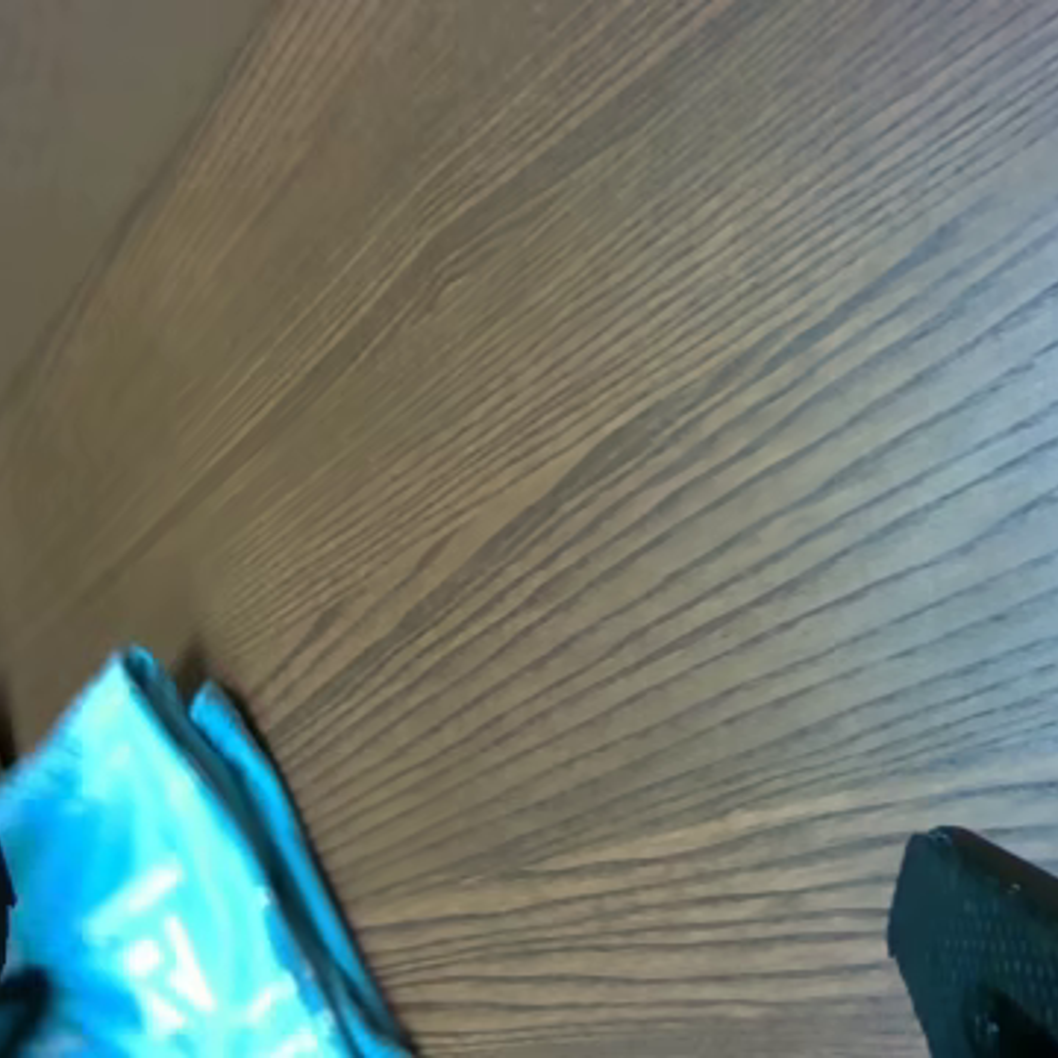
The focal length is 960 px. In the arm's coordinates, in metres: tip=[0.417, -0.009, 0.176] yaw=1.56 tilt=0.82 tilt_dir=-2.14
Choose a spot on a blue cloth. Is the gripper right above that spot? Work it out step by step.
Blue cloth: at (180, 927)
Going straight down, the gripper lands at: (971, 653)
Error right in the picture ~ -0.303 m
Error up in the picture ~ -0.152 m
Picture right, in the arm's axes = (cos(yaw), sin(yaw)) = (cos(1.56), sin(1.56)) = (0.011, 1.000)
Picture up, in the arm's axes = (-sin(yaw), cos(yaw)) = (-1.000, 0.011)
Move = error right * picture right + error up * picture up = -0.303 * (0.011, 1.000) + (-0.152) * (-1.000, 0.011) = (0.149, -0.305) m
Target = tip + move = (0.417, -0.009) + (0.149, -0.305) = (0.566, -0.314) m
Length of the move = sqrt(0.149**2 + (-0.305)**2) = 0.339 m
Lined up (within 0.02 m)? 0.339 >= 0.02, so no
